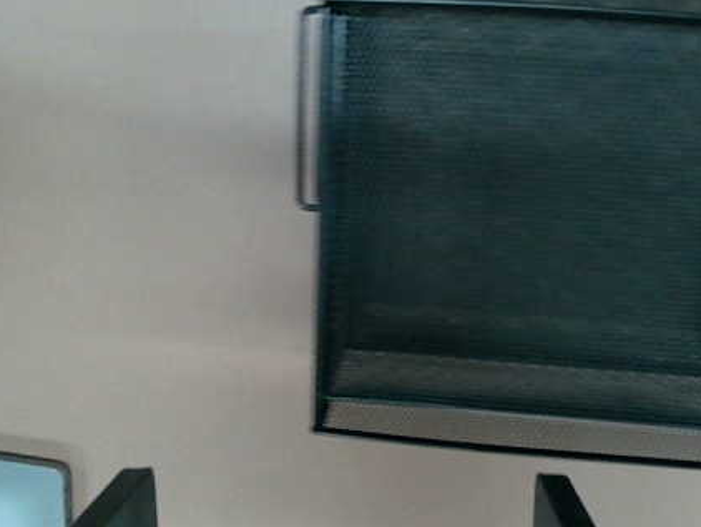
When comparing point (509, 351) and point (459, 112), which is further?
point (509, 351)

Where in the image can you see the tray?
(588,215)

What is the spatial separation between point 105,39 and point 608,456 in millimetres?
392

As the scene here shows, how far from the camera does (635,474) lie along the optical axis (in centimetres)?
47.0

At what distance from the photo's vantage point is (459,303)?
44.7 centimetres

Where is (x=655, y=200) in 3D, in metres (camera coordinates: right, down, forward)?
(0.201, -0.041, 0.409)

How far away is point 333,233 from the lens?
13.11 inches

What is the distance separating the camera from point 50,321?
494mm

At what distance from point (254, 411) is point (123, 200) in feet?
0.60

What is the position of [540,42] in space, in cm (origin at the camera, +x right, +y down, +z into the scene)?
(11.8, -13.7, 38.9)

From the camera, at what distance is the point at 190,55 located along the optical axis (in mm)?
424

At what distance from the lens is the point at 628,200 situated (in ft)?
1.35

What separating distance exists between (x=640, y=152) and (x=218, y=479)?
0.40m

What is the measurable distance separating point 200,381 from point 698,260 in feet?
1.20

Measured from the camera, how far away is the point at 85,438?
1.708 feet

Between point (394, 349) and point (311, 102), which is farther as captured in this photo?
point (394, 349)

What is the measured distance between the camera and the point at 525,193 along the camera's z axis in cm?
41.9

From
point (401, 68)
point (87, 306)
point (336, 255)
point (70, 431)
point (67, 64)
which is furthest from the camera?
point (70, 431)
